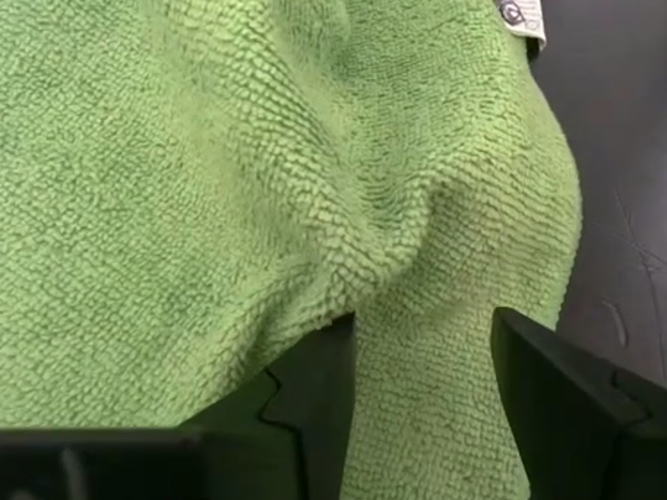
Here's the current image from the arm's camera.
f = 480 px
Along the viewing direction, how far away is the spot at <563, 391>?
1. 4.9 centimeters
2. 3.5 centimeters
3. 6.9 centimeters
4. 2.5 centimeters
3.
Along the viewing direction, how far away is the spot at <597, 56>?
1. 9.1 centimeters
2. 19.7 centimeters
2.
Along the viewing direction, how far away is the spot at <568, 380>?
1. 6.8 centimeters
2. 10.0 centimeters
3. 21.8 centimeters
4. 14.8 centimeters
1.
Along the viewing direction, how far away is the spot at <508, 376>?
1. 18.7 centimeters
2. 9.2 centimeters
2.
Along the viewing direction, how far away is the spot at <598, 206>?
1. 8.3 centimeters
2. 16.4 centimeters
2.
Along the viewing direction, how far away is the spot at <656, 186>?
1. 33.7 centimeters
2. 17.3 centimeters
2.
